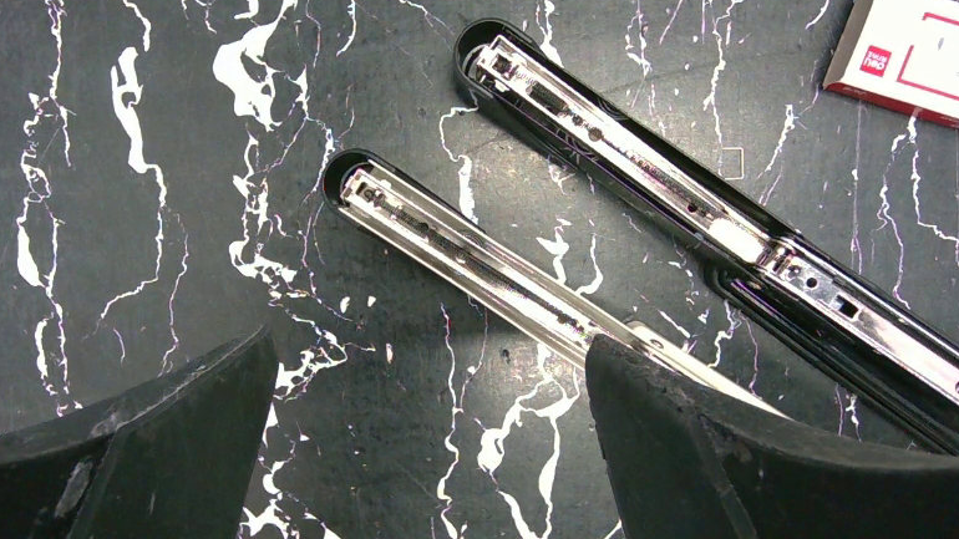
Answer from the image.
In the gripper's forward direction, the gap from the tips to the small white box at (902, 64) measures 4.3 inches.
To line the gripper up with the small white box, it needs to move 7.1 inches right.
